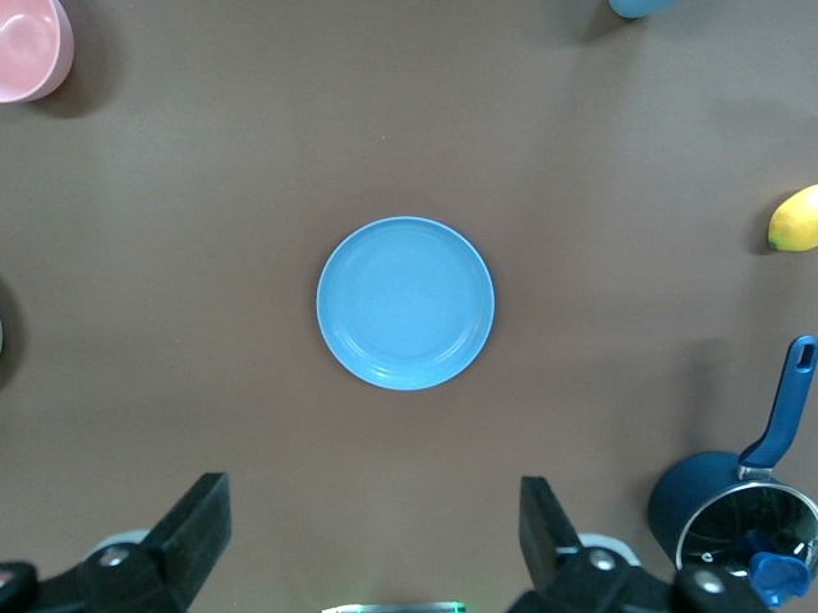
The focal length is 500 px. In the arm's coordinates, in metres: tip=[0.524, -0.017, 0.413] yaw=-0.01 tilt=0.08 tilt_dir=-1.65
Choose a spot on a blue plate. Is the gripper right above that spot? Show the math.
Blue plate: pixel (404, 286)
Where the gripper would land: (401, 291)
Error right in the picture ≈ 0.004 m
Error up in the picture ≈ 0.005 m
Picture right, in the arm's axes = (cos(yaw), sin(yaw)) = (cos(-0.01), sin(-0.01)) = (1.000, -0.010)
Picture up, in the arm's axes = (-sin(yaw), cos(yaw)) = (0.010, 1.000)
Move = error right · picture right + error up · picture up = 0.004 · (1.000, -0.010) + 0.005 · (0.010, 1.000) = (0.004, 0.005) m
Goal = tip + move = (0.524, -0.017) + (0.004, 0.005) = (0.528, -0.012) m
Length of the move = √(0.004² + 0.005²) = 0.006 m
Lined up (within 0.02 m)? 0.006 < 0.02, so yes
